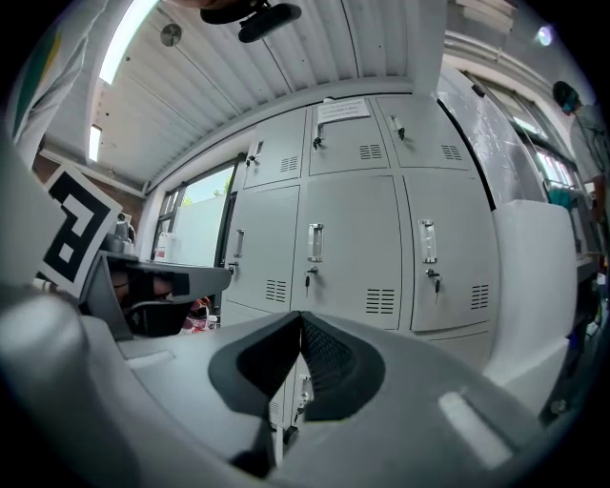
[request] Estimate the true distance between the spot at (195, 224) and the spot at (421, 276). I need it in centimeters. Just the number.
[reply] 236.1
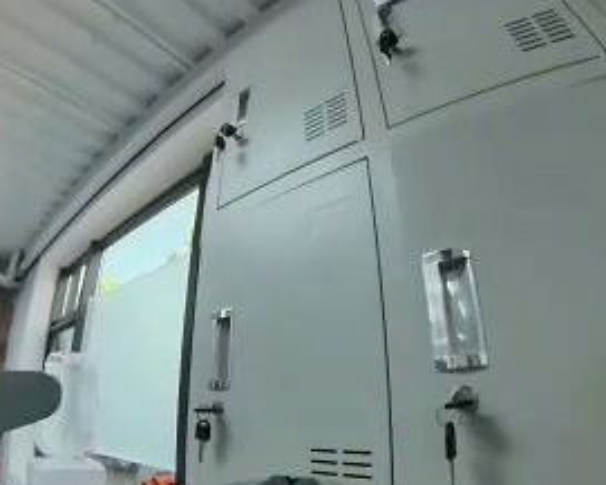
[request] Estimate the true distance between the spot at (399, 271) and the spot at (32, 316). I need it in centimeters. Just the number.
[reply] 367.6
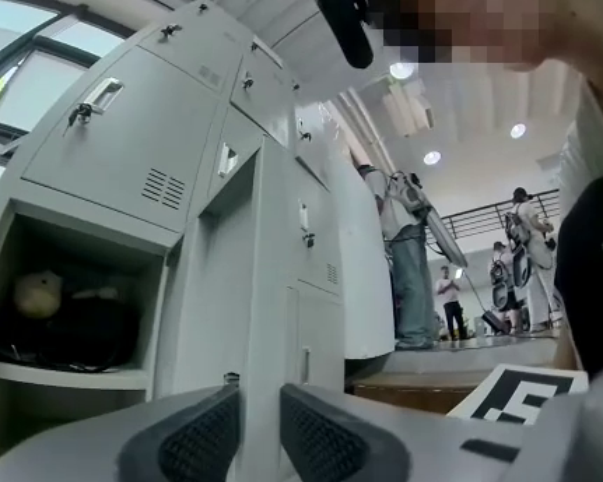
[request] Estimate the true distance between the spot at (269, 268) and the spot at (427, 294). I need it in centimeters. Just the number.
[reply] 148.7
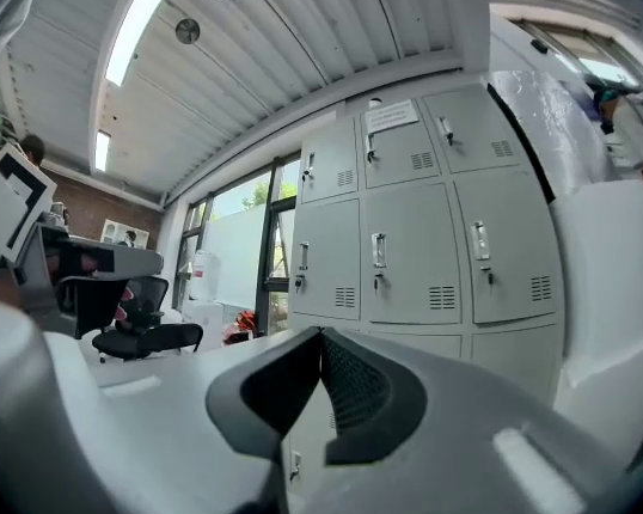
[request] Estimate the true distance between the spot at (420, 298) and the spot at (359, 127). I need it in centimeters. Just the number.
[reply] 70.1
